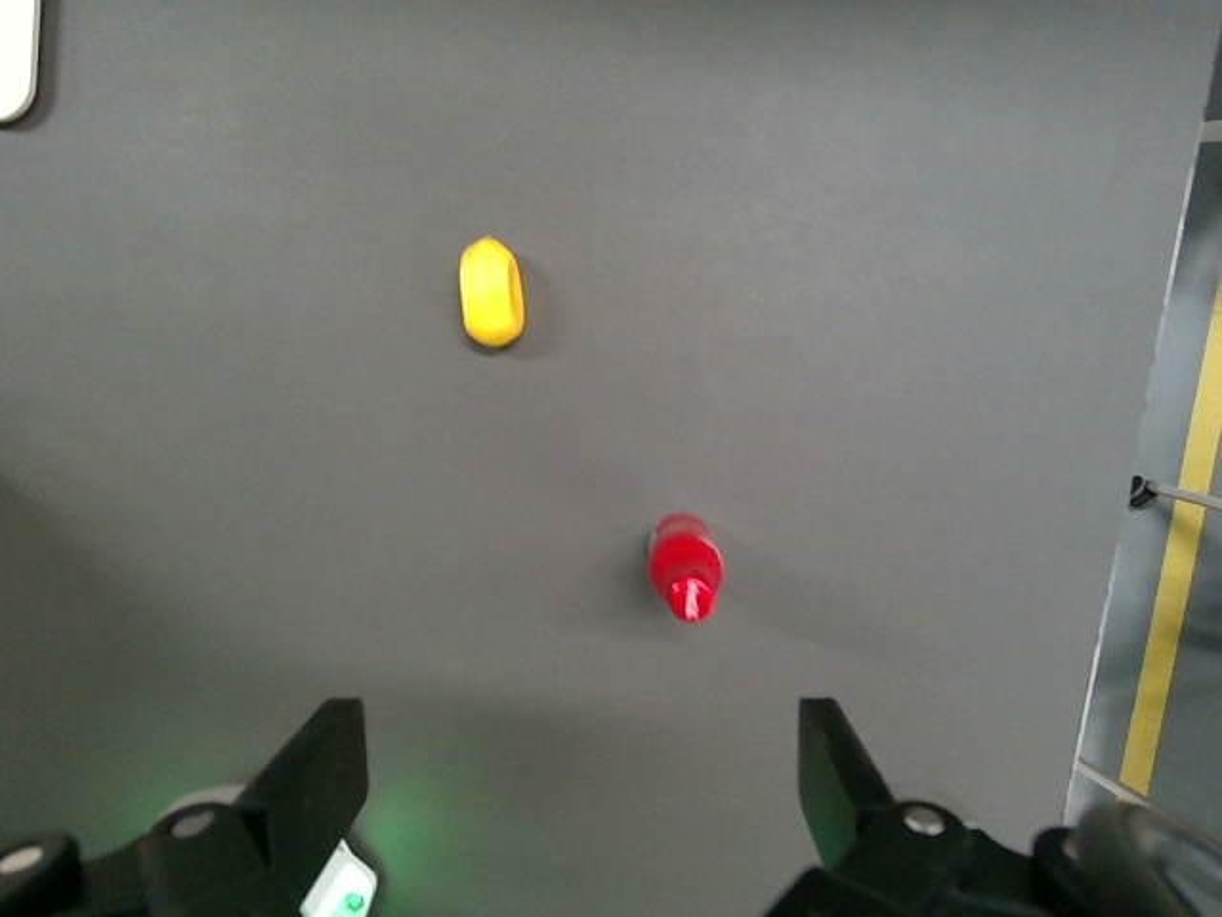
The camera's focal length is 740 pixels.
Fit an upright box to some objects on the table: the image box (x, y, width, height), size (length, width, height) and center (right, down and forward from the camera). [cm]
red bottle: [647, 512, 77, 111]; [4.8, 3.6, 19.2]; [5.2, 6.8, 52.1] cm
yellow object: [458, 237, 67, 111]; [8.1, 4.5, 4.7]; [-9.2, -12.9, 58.4] cm

